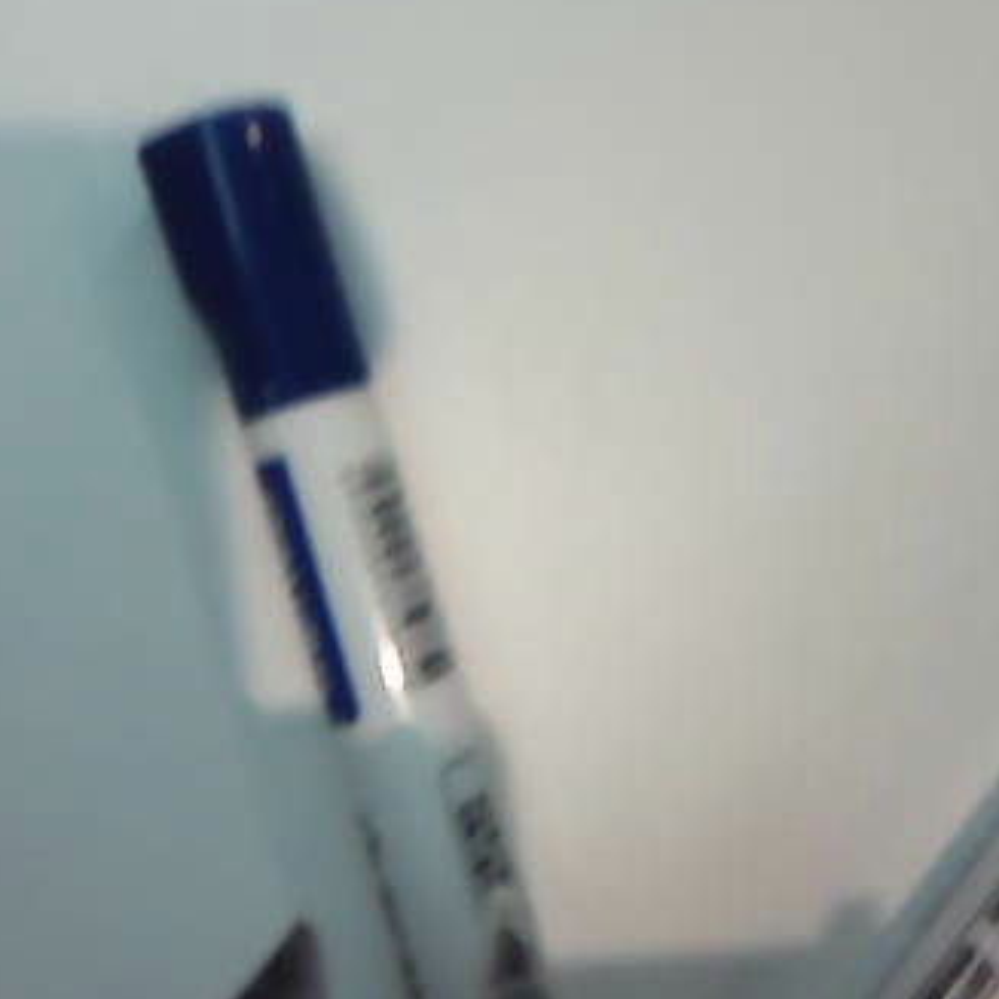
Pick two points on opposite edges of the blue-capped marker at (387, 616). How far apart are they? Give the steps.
True size ≈ 1.4 cm
Endpoints: (310, 641), (435, 602)
Size in pixels = √((435 − 310)² + (641 − 602)²) = 131 px
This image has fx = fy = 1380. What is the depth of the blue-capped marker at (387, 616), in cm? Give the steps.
Distance from the camera = focal length × true size / size in pixels = 1380 × 1.4 / 131 = 14.7 cm
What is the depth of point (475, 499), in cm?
16.1
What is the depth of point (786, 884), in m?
0.165
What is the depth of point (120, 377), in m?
0.155
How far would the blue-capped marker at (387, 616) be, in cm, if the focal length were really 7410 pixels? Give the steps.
Distance from the camera = focal length × true size / size in pixels = 7410 × 1.4 / 131 = 79.2 cm
